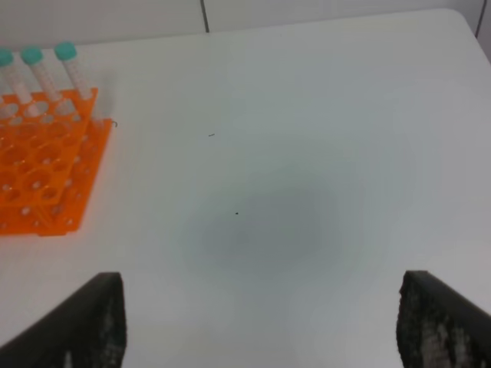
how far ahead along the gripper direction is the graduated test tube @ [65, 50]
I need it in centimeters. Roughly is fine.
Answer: 40 centimeters
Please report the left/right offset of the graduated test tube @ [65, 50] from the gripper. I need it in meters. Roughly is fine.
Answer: left by 0.18 meters
